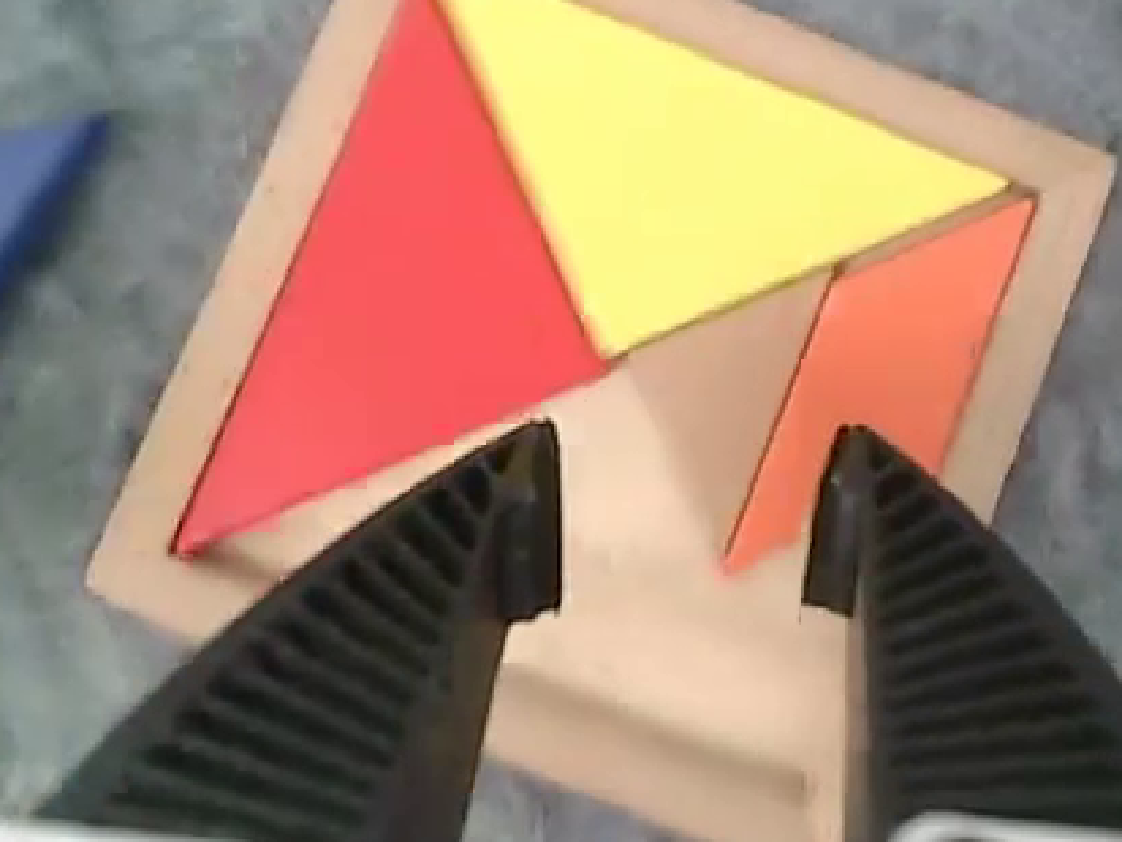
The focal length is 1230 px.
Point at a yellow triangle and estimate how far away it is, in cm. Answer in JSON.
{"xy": [669, 150], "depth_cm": 19.0}
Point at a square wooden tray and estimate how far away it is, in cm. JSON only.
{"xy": [656, 721], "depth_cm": 18.9}
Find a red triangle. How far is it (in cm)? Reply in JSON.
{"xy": [397, 302], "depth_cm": 18.8}
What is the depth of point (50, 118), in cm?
19.5
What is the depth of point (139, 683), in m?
0.190
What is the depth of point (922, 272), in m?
0.191
